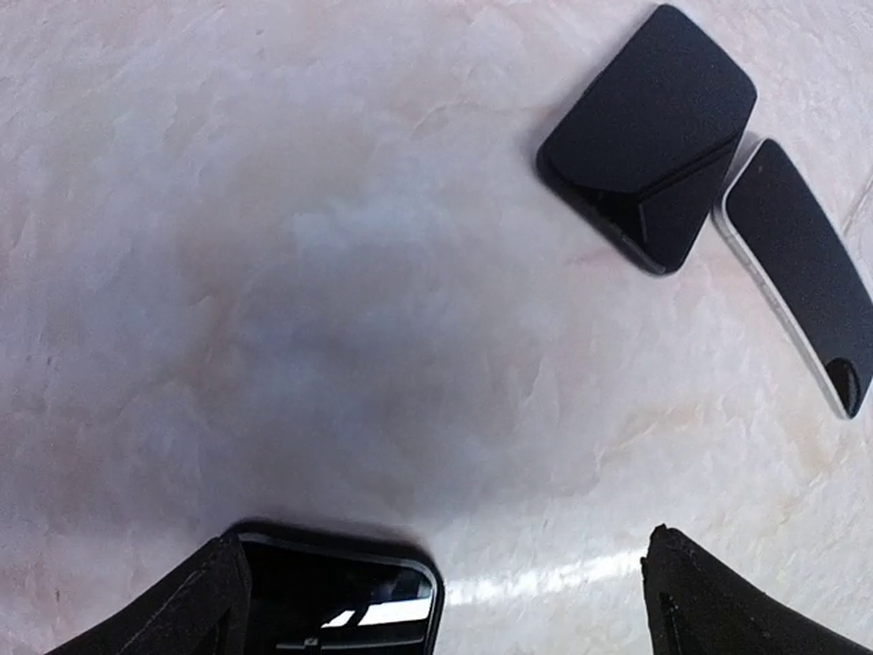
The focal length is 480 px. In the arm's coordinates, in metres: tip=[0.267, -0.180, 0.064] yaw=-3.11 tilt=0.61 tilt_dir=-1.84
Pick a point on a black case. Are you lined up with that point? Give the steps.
Black case: pixel (637, 156)
Spot straight below the gripper: (407, 506)
Gap right in the image ≈ 0.090 m
Gap up in the image ≈ 0.125 m
Image right, in the arm's axes = (cos(yaw), sin(yaw)) = (cos(-3.11), sin(-3.11)) = (-1.000, -0.032)
Image up, in the arm's axes = (-sin(yaw), cos(yaw)) = (0.032, -1.000)
Move = gap right * image right + gap up * image up = 0.090 * (-1.000, -0.032) + 0.125 * (0.032, -1.000) = (-0.086, -0.128) m
New position = tip + move = (0.267, -0.180) + (-0.086, -0.128) = (0.181, -0.308) m
Distance to move = sqrt((-0.086)^2 + (-0.128)^2) = 0.154 m
Lined up (within 0.02 m)? 0.154 >= 0.02, so no
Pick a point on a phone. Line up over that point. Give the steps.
Phone: pixel (771, 219)
Spot straight below the gripper: (407, 506)
Gap right in the image ≈ 0.166 m
Gap up in the image ≈ 0.108 m
Image right, in the arm's axes = (cos(yaw), sin(yaw)) = (cos(-3.11), sin(-3.11)) = (-1.000, -0.032)
Image up, in the arm's axes = (-sin(yaw), cos(yaw)) = (0.032, -1.000)
Move = gap right * image right + gap up * image up = 0.166 * (-1.000, -0.032) + 0.108 * (0.032, -1.000) = (-0.163, -0.113) m
New position = tip + move = (0.267, -0.180) + (-0.163, -0.113) = (0.104, -0.293) m
Distance to move = sqrt((-0.163)^2 + (-0.113)^2) = 0.198 m
Lined up before moving (within 0.02 m)? 0.198 >= 0.02, so no
